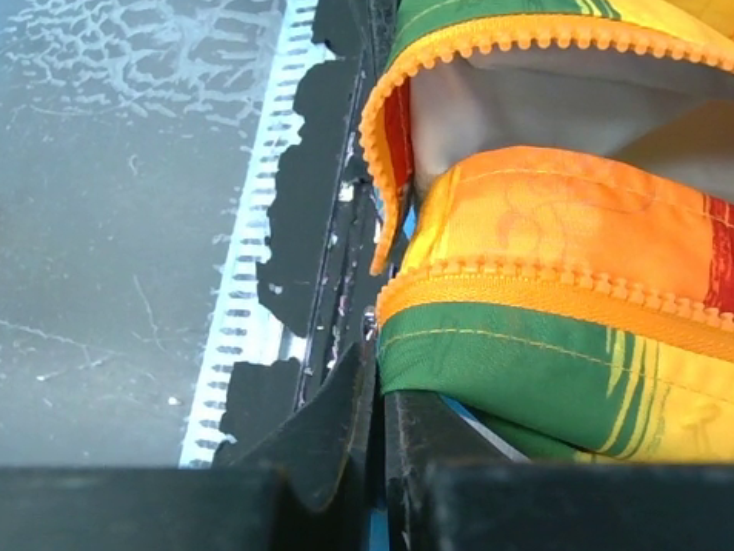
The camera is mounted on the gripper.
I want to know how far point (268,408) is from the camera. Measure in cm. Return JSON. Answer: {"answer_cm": 36}
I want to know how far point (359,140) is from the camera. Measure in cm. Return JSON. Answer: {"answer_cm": 39}
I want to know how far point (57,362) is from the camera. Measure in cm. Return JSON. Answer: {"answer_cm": 43}
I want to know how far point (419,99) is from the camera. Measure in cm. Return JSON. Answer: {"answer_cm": 14}
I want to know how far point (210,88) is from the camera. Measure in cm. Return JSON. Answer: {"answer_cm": 46}
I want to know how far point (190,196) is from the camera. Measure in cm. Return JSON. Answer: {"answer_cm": 43}
